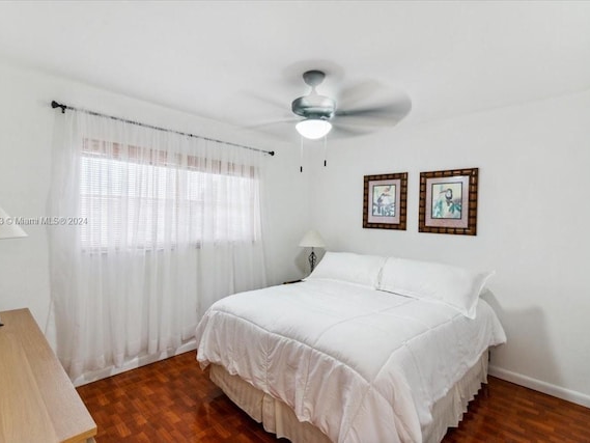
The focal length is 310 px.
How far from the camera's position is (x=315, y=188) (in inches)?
170

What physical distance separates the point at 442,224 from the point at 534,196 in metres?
0.76

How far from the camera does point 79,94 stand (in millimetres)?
2456

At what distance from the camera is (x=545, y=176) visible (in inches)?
103

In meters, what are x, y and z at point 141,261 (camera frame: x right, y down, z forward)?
(-1.38, 0.36, 2.78)

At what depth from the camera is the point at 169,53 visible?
198 cm

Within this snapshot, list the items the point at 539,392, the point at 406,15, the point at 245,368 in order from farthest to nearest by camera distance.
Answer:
1. the point at 539,392
2. the point at 245,368
3. the point at 406,15

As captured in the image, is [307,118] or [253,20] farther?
[307,118]

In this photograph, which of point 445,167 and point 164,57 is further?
point 445,167

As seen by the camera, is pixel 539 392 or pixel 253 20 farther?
pixel 539 392

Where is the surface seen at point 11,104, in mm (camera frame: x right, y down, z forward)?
(-2023, -837, 2183)

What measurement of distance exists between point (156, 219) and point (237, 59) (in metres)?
1.61

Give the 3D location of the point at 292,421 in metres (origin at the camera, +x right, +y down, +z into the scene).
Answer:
(-0.01, 1.17, 1.83)

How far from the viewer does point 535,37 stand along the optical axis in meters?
1.76

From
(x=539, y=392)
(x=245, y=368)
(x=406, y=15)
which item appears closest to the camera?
(x=406, y=15)

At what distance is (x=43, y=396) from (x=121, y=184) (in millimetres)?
2011

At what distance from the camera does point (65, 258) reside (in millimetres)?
2388

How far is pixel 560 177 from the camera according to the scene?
2540 mm

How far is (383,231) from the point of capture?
3588 mm

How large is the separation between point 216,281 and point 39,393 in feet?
7.65

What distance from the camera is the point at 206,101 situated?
277cm

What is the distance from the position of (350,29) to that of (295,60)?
44cm

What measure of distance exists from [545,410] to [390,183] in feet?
7.51
